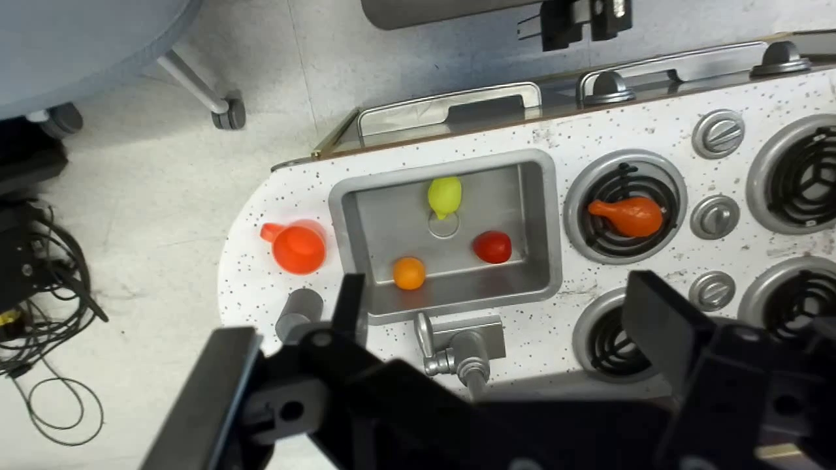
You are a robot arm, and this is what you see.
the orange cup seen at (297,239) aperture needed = 5 cm
